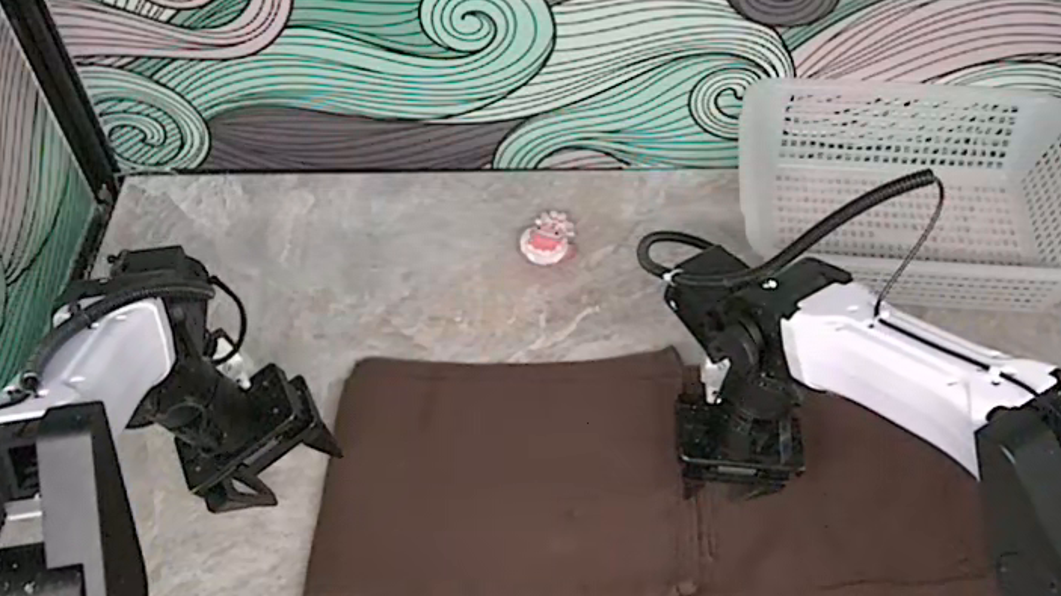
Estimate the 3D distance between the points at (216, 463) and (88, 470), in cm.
33.9
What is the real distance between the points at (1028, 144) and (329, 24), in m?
0.77
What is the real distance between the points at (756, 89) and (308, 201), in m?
0.51
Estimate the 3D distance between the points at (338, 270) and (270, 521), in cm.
29.5
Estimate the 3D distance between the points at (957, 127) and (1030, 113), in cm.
7.5
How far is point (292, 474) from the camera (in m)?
1.00
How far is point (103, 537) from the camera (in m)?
0.51
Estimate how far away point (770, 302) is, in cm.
73.0
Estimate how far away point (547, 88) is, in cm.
119.8
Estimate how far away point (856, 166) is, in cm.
125.1
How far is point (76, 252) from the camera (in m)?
1.23
